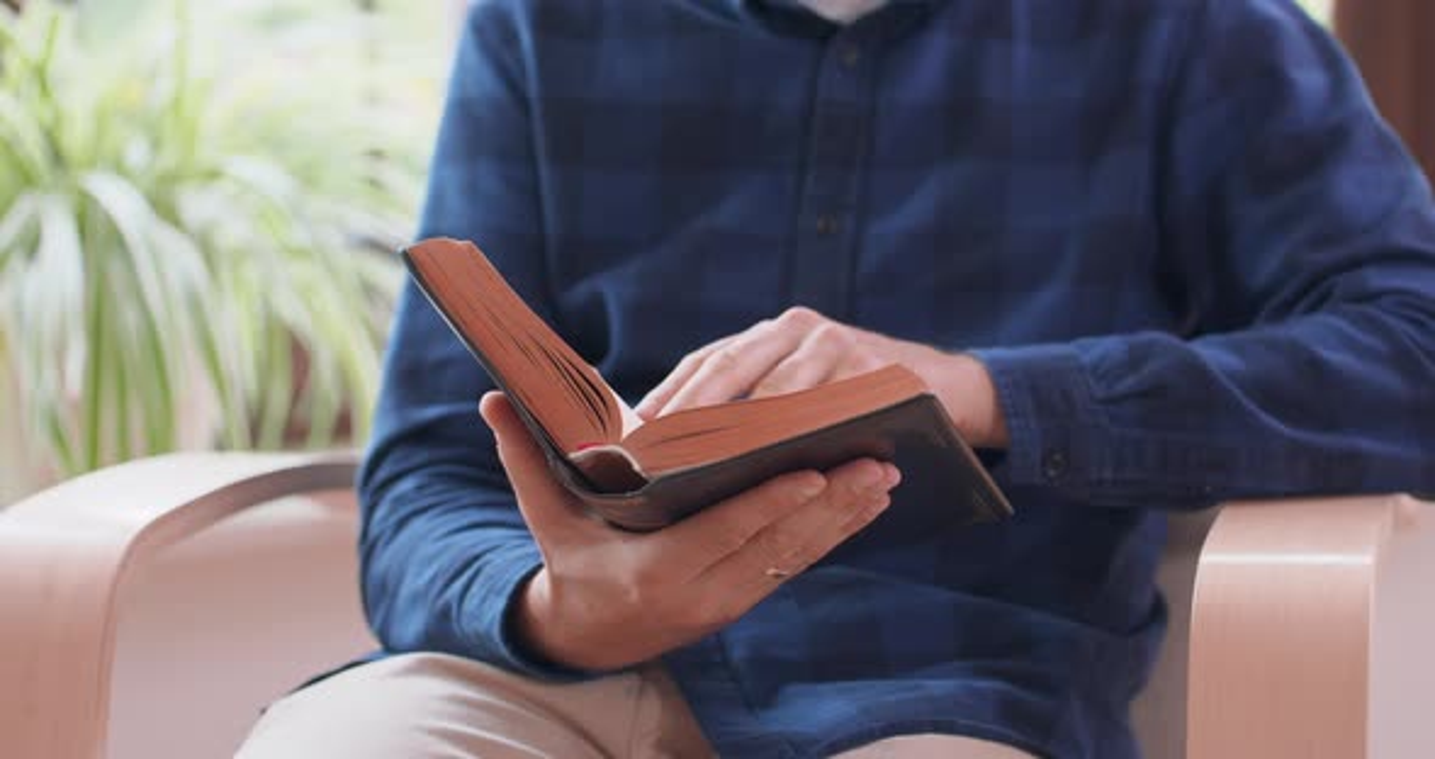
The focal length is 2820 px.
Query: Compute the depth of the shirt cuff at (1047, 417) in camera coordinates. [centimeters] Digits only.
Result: 138.2
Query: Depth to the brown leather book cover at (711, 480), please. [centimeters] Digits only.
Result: 113.4
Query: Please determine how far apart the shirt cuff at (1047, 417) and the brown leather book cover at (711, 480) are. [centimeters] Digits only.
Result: 29.8
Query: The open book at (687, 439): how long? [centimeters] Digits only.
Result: 26.0
